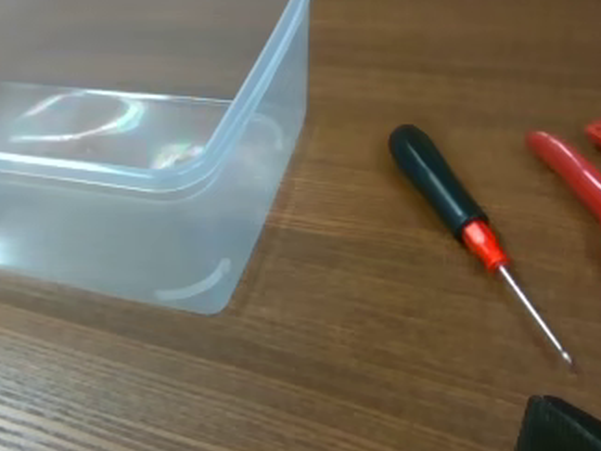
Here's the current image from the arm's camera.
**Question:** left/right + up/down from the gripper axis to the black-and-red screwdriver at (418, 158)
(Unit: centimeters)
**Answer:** Right 9 cm; down 4 cm.

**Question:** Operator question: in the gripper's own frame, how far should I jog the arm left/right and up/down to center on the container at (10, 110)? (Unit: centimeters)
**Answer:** Left 16 cm; down 5 cm.

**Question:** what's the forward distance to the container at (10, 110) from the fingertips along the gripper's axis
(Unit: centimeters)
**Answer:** ~34 cm.

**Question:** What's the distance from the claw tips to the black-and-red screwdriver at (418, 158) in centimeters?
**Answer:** ~24 cm.

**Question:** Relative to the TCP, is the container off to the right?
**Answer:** No.

